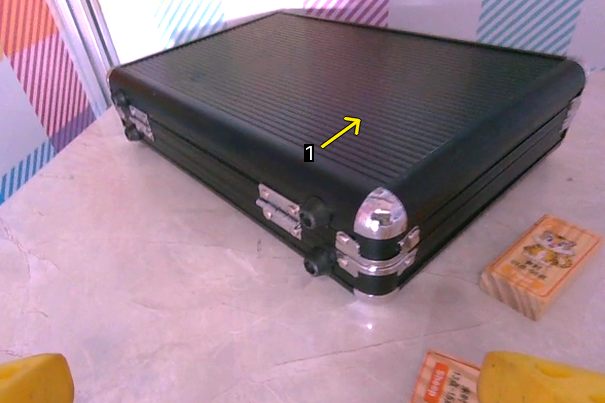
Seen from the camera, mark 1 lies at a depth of 21.7 centimeters.
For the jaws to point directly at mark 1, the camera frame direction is up.
